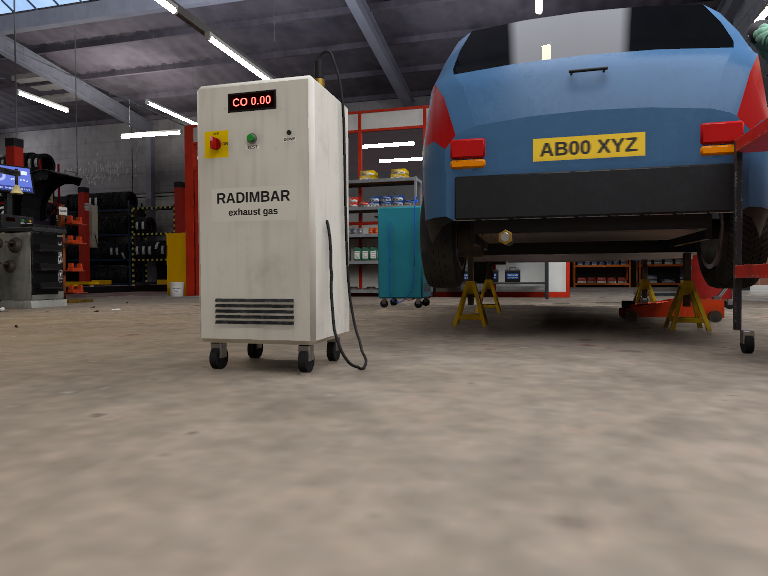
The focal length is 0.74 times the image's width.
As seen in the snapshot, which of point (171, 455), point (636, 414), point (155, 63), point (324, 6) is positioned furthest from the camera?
point (155, 63)

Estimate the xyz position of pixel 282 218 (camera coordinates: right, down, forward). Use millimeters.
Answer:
(-324, -222, 1826)

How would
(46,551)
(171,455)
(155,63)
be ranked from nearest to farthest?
1. (46,551)
2. (171,455)
3. (155,63)

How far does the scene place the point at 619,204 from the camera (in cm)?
244.5

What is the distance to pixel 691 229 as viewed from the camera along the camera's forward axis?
8.157 ft

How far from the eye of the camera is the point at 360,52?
14079mm

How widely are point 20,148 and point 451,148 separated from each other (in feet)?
26.419

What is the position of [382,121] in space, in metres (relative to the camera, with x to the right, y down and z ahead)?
(-0.023, -2.566, 8.821)

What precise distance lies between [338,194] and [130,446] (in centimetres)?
118.8

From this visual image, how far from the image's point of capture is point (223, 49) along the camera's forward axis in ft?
24.134

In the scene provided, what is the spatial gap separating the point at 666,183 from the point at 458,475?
6.493 ft

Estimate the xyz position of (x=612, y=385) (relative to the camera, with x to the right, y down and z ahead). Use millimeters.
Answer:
(649, 277, 1625)

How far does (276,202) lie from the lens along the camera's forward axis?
183.1cm

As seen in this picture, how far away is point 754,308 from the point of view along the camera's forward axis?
208.24 inches

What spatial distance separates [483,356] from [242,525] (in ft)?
5.272

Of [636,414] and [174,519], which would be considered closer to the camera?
[174,519]

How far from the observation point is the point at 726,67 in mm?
2376

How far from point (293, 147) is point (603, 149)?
1.405 m

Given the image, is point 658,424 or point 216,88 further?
point 216,88

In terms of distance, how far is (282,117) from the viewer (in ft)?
5.971

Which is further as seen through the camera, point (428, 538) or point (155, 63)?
point (155, 63)

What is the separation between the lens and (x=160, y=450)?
1036 mm

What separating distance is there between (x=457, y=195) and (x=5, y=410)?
1908 mm
